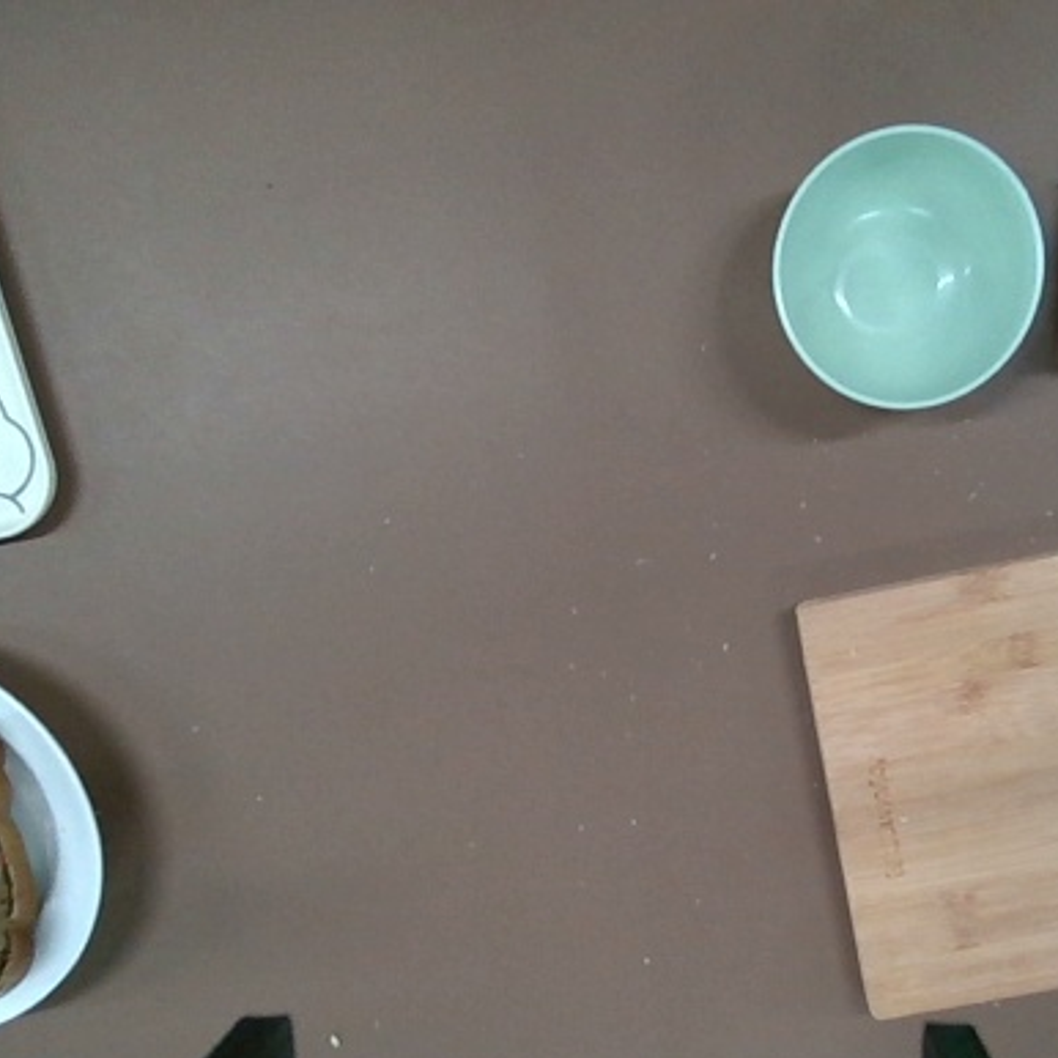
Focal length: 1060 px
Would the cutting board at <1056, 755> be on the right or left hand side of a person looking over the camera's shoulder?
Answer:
Right
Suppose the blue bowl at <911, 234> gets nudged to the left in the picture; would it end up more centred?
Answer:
Yes
